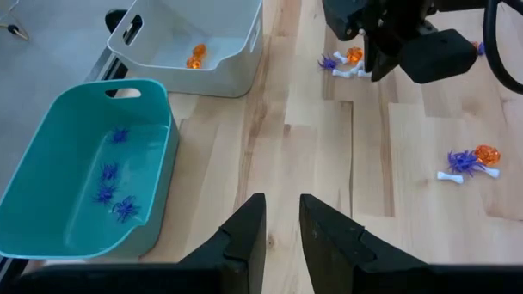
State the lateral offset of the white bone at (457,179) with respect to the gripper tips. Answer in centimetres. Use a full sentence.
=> The lateral move that lines the hand up with the white bone at (457,179) is 20.5 centimetres to the right.
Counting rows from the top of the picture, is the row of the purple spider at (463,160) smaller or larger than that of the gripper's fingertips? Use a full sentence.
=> The row number is smaller for the purple spider at (463,160).
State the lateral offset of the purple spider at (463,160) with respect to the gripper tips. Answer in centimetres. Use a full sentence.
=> The lateral move that lines the hand up with the purple spider at (463,160) is 21.6 centimetres to the right.
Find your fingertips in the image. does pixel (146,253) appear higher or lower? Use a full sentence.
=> Pixel (146,253) is lower in the image.
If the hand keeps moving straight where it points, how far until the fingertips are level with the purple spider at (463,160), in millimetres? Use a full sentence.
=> The remaining forward travel before the fingers are even with the purple spider at (463,160) is 190 millimetres.
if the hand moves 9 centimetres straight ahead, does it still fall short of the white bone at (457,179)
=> Yes.
